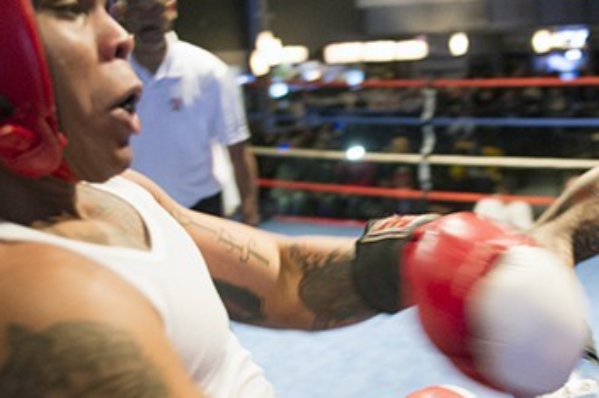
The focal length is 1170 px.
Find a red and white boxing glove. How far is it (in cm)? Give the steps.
Pixel: (480, 296)
Endpoints: (363, 233), (581, 354)
Span in the image = √((581 − 363)² + (354 − 233)²) = 249 px
True span ≈ 27.3 cm
Distance = focal length × true span ÷ span in the image = 1170 × 27.3 ÷ 249 = 128.3 cm
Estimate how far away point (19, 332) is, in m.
1.040
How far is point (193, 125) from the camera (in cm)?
355.4
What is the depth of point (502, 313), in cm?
124.4
